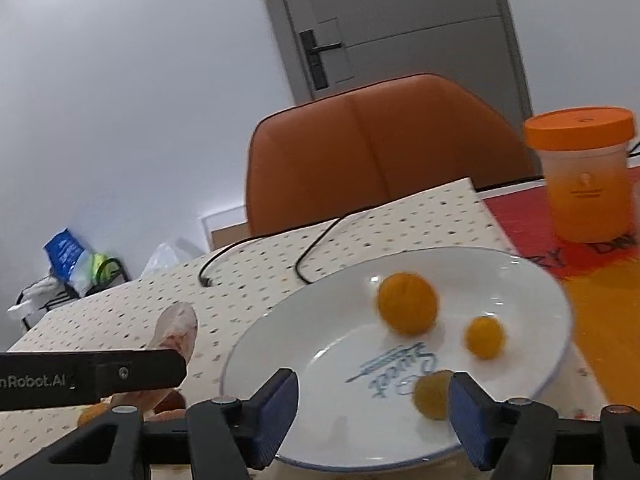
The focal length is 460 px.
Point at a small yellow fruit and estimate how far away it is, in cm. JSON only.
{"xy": [485, 337], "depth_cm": 25.3}
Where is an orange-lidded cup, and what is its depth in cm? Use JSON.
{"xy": [580, 146], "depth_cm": 31.9}
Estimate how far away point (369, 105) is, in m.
0.738
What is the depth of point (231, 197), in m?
1.765
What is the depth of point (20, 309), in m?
1.667
